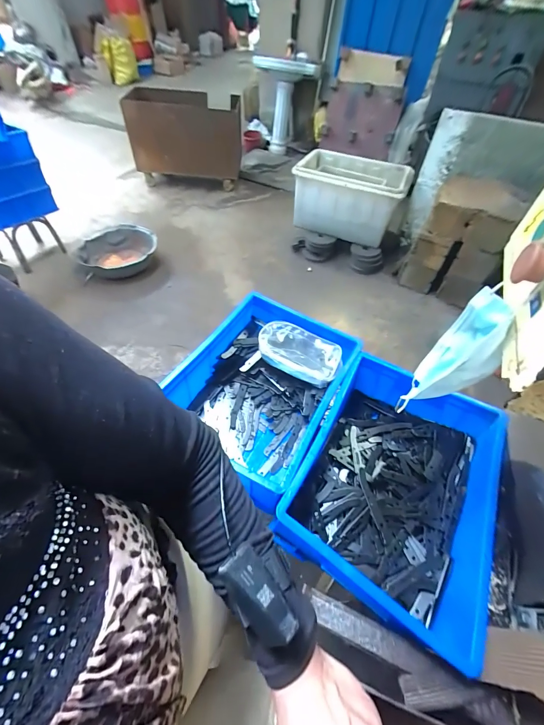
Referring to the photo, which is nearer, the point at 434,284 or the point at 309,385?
the point at 309,385

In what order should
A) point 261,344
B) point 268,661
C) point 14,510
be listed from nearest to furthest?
point 14,510, point 268,661, point 261,344

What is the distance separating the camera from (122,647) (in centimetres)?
15.6

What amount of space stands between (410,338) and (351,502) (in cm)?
138.9

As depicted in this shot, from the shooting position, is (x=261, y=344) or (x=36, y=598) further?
(x=261, y=344)

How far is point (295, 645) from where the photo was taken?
0.862 ft

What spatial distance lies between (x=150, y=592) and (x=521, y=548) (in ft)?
1.913

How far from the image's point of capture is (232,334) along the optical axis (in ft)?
2.400

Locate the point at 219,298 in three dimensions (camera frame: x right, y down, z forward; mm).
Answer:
(-345, -425, 2031)

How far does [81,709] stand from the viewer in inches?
5.37

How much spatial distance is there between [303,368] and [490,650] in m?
0.505

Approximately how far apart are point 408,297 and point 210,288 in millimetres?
1259

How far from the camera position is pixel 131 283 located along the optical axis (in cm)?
195.5

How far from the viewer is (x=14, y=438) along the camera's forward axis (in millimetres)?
140

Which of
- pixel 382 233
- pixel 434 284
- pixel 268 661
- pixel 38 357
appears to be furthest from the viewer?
pixel 382 233

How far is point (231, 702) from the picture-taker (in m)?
0.424

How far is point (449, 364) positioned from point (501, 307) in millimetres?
82

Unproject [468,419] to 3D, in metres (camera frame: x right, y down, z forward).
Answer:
(0.401, 0.116, 0.627)

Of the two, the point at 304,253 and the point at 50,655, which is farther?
the point at 304,253

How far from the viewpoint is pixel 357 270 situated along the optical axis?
6.992ft

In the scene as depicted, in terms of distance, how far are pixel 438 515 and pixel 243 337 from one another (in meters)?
0.532

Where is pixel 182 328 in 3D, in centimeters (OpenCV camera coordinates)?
(-52.1, -19.9, 178.8)

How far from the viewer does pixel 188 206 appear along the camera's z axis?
8.518ft
